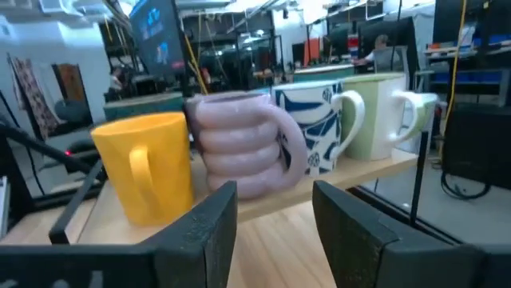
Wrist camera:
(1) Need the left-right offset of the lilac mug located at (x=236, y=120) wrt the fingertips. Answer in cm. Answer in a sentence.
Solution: Measured left/right from the fingertips, the lilac mug sits 2.7 cm left.
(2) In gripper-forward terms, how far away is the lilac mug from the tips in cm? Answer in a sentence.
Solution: The approach-axis offset between the TCP and the lilac mug is 14.4 cm.
